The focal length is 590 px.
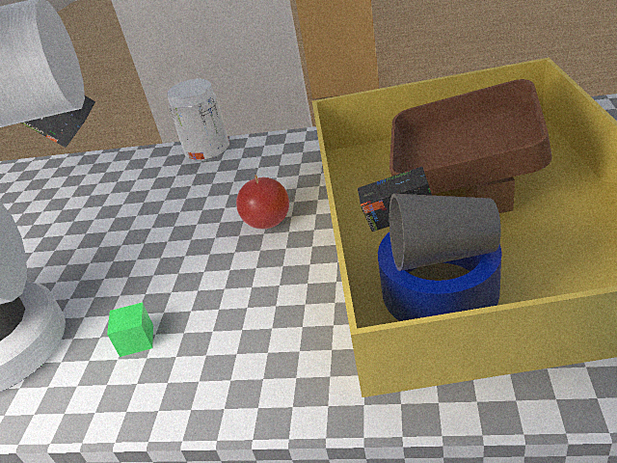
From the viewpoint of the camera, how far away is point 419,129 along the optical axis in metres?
0.714

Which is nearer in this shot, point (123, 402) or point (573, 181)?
point (123, 402)

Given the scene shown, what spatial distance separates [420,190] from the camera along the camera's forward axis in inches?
21.14

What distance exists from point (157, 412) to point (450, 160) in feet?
1.295

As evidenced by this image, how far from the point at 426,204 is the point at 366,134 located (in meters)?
0.317

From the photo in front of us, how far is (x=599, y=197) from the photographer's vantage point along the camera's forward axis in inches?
24.27

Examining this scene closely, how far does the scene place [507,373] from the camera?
1.534 feet

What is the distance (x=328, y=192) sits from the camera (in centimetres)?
57.8

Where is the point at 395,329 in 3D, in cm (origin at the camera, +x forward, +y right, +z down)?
(42.8, 6.4, 7.1)

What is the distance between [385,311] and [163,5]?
1466mm

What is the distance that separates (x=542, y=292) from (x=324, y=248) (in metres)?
0.222

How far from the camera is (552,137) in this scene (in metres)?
0.720

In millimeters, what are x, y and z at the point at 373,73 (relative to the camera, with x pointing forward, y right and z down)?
(2600, 288, -698)

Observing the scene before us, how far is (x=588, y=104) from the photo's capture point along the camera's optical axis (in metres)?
0.637

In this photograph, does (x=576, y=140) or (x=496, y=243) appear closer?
(x=496, y=243)

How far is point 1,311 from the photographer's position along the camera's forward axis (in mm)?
541

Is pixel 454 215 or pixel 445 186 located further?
pixel 445 186
